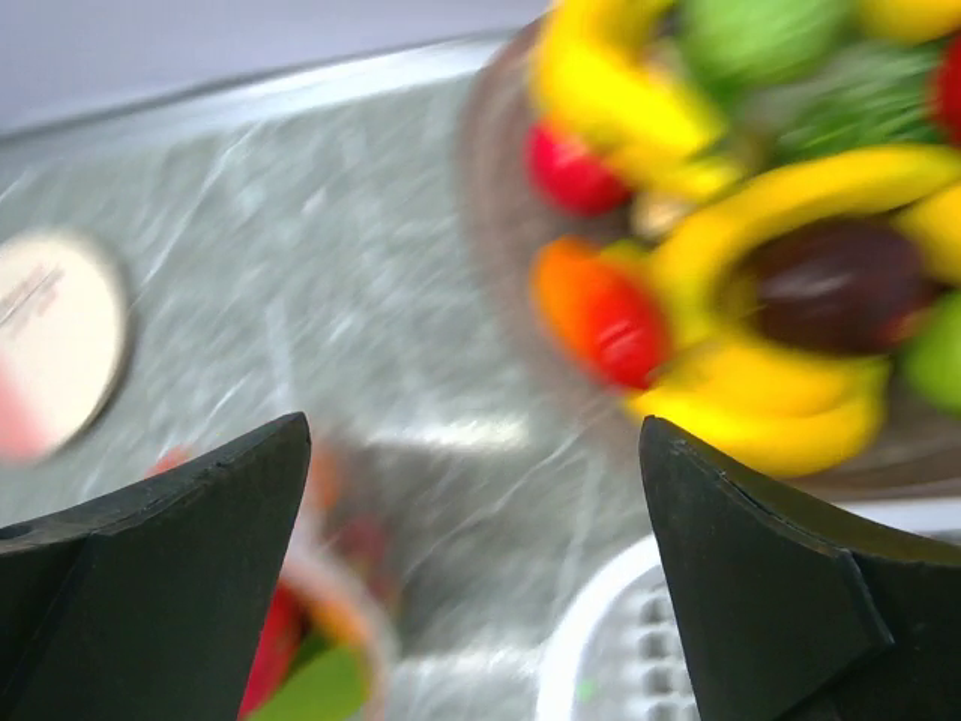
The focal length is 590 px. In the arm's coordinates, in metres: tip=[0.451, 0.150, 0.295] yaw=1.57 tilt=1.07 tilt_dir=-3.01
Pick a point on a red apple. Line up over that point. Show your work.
Red apple: at (565, 171)
Spot straight below the gripper: (583, 451)
Offset right in the picture: about 0.003 m
Offset up in the picture: about 0.164 m
Picture right, in the arm's axes = (cos(yaw), sin(yaw)) = (cos(1.57), sin(1.57)) = (0.001, 1.000)
Picture up, in the arm's axes = (-sin(yaw), cos(yaw)) = (-1.000, 0.001)
Move = offset right * picture right + offset up * picture up = 0.003 * (0.001, 1.000) + 0.164 * (-1.000, 0.001) = (-0.164, 0.003) m
Target = tip + move = (0.451, 0.150) + (-0.164, 0.003) = (0.287, 0.153) m
Distance to move = sqrt((-0.164)^2 + 0.003^2) = 0.164 m
Lined up before the move (within 0.02 m)? 0.164 >= 0.02, so no
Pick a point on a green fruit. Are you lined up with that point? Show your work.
Green fruit: at (745, 41)
Spot straight below the gripper: (583, 451)
Offset right in the picture: about 0.097 m
Offset up in the picture: about 0.183 m
Picture right, in the arm's axes = (cos(yaw), sin(yaw)) = (cos(1.57), sin(1.57)) = (0.001, 1.000)
Picture up, in the arm's axes = (-sin(yaw), cos(yaw)) = (-1.000, 0.001)
Move = offset right * picture right + offset up * picture up = 0.097 * (0.001, 1.000) + 0.183 * (-1.000, 0.001) = (-0.183, 0.097) m
Target = tip + move = (0.451, 0.150) + (-0.183, 0.097) = (0.268, 0.247) m
Distance to move = sqrt((-0.183)^2 + 0.097^2) = 0.207 m
Lined up (within 0.02 m)? 0.207 >= 0.02, so no
